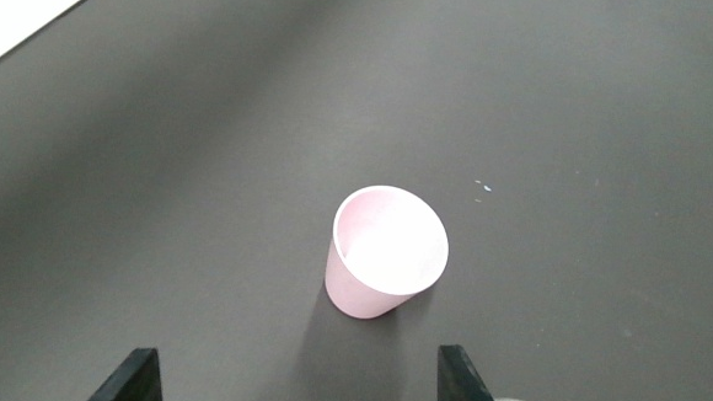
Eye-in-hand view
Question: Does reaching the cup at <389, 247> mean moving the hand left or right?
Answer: right

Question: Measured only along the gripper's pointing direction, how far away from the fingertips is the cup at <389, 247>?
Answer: 195 mm

